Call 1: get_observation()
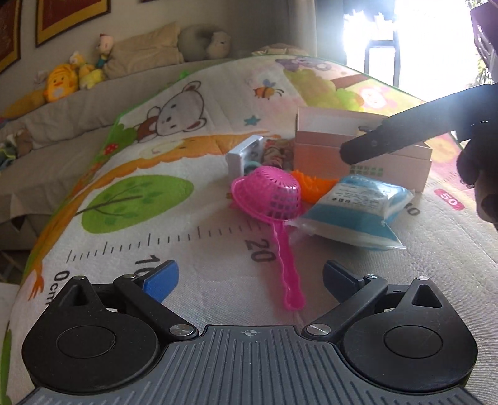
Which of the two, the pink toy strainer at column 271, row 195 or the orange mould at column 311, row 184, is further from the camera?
The orange mould.
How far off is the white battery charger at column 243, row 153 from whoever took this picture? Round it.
28 centimeters.
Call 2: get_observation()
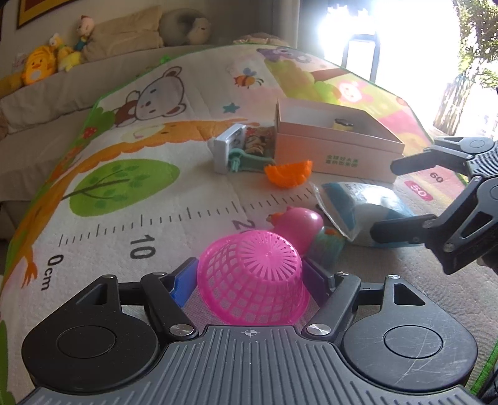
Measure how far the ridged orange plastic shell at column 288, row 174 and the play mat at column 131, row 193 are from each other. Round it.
19 centimeters.
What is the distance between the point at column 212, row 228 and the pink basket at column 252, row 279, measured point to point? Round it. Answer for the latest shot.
11 centimeters.
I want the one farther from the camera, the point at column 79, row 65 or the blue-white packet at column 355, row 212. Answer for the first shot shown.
The point at column 79, row 65.
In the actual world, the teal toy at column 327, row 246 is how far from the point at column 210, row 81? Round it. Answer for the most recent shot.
61 centimeters.
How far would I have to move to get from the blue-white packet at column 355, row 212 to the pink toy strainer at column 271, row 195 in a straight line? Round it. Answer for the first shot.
8 centimeters.
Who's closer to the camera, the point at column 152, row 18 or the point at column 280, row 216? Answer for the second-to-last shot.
The point at column 280, row 216.
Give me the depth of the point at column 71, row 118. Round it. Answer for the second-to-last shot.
104 centimeters.
